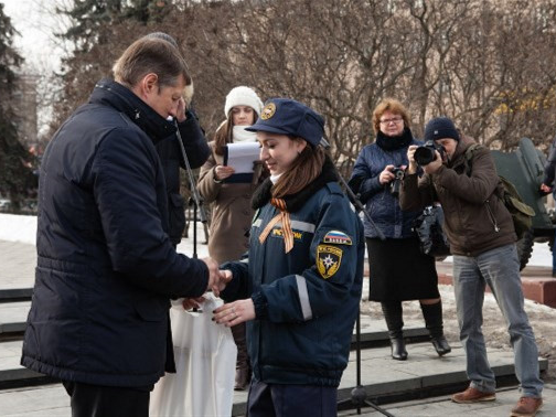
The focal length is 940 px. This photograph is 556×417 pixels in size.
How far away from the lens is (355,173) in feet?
23.1

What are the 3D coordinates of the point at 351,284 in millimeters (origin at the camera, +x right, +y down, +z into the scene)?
(273, 281, 3491)

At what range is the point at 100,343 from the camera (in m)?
2.96

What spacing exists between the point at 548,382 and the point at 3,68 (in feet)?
127

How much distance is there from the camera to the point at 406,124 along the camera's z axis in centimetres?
697

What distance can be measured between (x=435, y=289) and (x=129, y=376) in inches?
171

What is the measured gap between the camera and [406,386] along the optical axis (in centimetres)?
652

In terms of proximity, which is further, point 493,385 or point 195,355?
point 493,385

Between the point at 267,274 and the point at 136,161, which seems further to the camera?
the point at 267,274

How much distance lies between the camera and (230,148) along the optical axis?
5782 millimetres

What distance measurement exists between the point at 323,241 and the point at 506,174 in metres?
8.22

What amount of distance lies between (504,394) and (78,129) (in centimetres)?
463

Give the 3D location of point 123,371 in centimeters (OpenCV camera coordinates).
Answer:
(-49, 52, 300)

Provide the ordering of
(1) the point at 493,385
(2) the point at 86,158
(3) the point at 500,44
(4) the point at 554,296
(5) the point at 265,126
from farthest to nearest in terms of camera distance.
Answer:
1. (3) the point at 500,44
2. (4) the point at 554,296
3. (1) the point at 493,385
4. (5) the point at 265,126
5. (2) the point at 86,158

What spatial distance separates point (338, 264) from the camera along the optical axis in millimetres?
3413

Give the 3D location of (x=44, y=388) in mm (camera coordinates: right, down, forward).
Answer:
(-1529, 1182, 6180)

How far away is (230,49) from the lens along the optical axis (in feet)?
51.3

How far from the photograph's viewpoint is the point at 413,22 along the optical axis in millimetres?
15449

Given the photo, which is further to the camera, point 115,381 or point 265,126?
point 265,126

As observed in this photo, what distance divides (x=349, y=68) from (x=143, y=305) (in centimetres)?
1274

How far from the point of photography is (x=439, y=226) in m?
6.63

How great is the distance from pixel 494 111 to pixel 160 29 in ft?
24.3

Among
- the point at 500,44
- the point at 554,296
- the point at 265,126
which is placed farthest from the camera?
the point at 500,44
